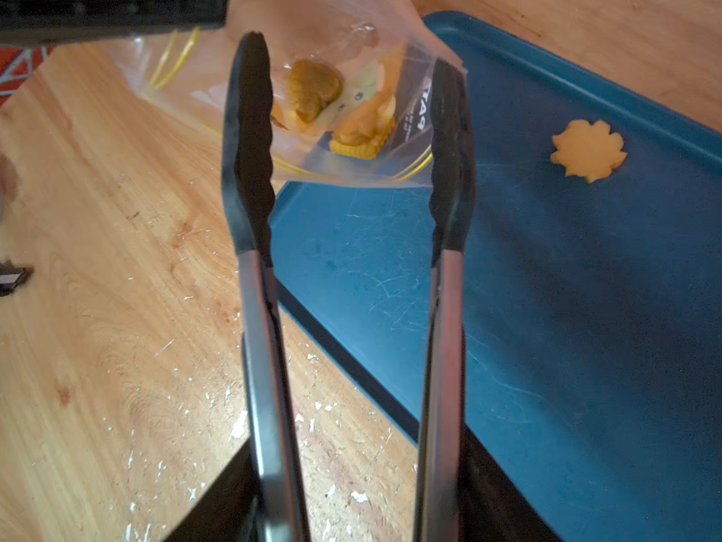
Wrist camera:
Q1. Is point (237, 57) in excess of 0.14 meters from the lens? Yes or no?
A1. No

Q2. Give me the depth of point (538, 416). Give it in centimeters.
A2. 19.6

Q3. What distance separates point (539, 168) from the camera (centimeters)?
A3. 22.2

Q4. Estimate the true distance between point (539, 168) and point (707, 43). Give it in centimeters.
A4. 15.0

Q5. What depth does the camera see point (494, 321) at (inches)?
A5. 8.3

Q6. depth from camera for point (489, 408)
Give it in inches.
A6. 8.0

